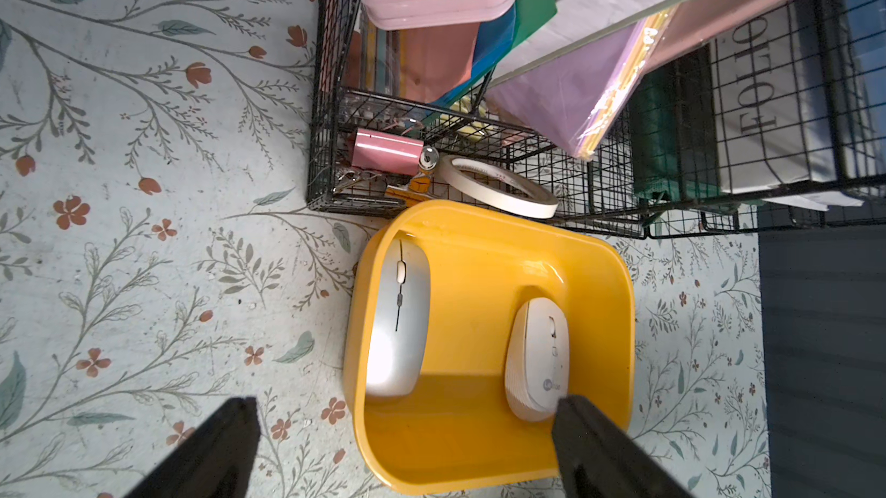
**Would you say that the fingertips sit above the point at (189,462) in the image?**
Yes.

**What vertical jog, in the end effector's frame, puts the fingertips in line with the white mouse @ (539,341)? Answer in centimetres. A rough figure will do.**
The up/down move of the end effector in its own frame that lines it up with the white mouse @ (539,341) is 15 centimetres down.

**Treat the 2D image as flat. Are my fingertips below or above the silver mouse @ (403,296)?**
In the 2D image, the fingertips are below the silver mouse @ (403,296).

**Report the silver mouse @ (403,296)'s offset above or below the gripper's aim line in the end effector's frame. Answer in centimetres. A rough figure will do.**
In the end effector's frame, the vertical correction needed to align with the silver mouse @ (403,296) is 8 centimetres down.

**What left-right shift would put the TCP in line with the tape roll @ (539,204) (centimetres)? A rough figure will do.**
Roughly 9 centimetres right for the tape roll @ (539,204).

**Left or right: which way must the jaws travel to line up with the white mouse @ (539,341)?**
The answer is right.

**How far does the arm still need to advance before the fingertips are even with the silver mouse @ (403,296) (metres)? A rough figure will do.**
Still 0.14 metres.

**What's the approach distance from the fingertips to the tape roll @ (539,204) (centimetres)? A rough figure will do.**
Looks like 16 centimetres.

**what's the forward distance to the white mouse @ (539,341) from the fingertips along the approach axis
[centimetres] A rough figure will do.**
17 centimetres in the pointing direction.

